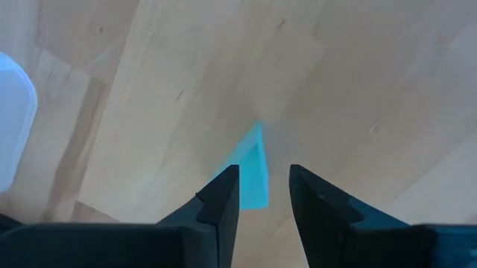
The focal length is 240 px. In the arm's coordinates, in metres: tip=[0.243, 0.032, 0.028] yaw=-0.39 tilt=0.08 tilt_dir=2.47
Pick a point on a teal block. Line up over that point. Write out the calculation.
Teal block: at (252, 168)
Spot straight below the gripper: (262, 144)
Gap right in the picture ~ -0.006 m
Gap up in the picture ~ -0.018 m
Picture right, in the arm's axes = (cos(yaw), sin(yaw)) = (cos(-0.39), sin(-0.39)) = (0.925, -0.380)
Picture up, in the arm's axes = (-sin(yaw), cos(yaw)) = (0.380, 0.925)
Move = gap right * picture right + gap up * picture up = -0.006 * (0.925, -0.380) + (-0.018) * (0.380, 0.925) = (-0.012, -0.014) m
Target = tip + move = (0.243, 0.032) + (-0.012, -0.014) = (0.231, 0.018) m
Length of the move = sqrt((-0.012)**2 + (-0.014)**2) = 0.018 m
Lined up to begin with (within 0.02 m)? 0.018 < 0.02, so yes
